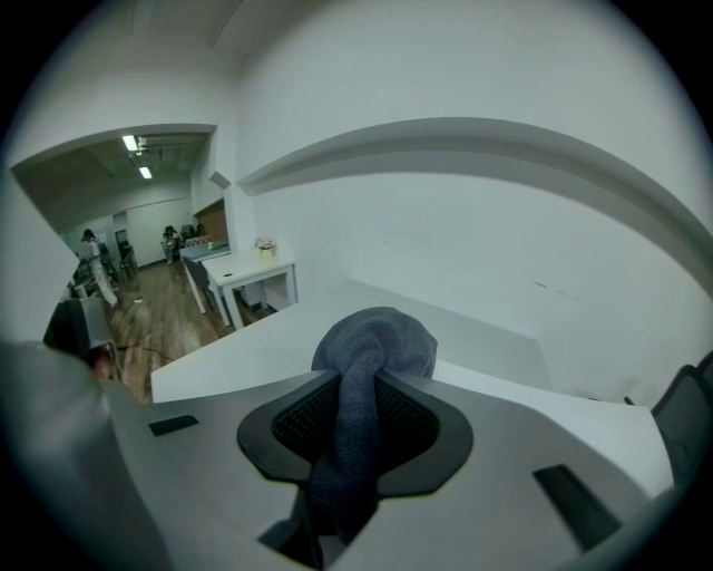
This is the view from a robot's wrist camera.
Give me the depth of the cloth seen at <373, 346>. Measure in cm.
Around 10.8 cm.
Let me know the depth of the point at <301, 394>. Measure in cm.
Around 7.4 cm.
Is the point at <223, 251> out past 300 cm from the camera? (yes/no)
No.
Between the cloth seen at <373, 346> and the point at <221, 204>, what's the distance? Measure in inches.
Around 132.8 in.
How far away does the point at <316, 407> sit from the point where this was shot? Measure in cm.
Around 8.0 cm.
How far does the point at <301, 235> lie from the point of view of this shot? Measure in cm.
Around 117.3 cm.
